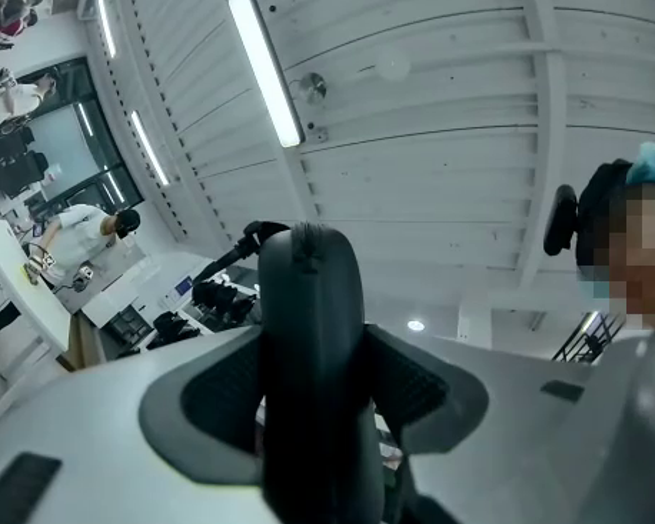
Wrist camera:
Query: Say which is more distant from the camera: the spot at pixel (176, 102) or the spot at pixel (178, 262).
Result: The spot at pixel (178, 262)
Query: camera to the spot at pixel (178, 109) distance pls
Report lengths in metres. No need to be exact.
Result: ~2.0 m
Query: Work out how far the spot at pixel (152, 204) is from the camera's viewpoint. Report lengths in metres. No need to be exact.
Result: ~3.7 m
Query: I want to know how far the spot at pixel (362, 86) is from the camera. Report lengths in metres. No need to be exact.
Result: ~1.2 m
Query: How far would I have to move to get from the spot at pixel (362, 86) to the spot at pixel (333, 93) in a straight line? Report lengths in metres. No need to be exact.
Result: ~0.2 m
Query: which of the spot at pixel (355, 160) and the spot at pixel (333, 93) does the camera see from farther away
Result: The spot at pixel (355, 160)
